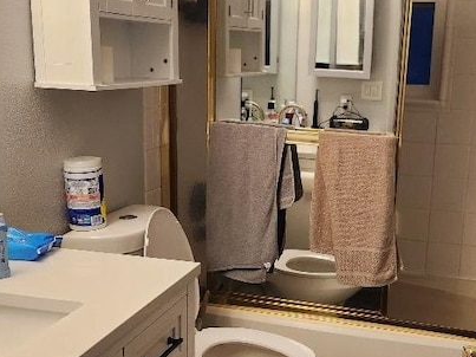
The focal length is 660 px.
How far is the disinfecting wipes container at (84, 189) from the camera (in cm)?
191.8
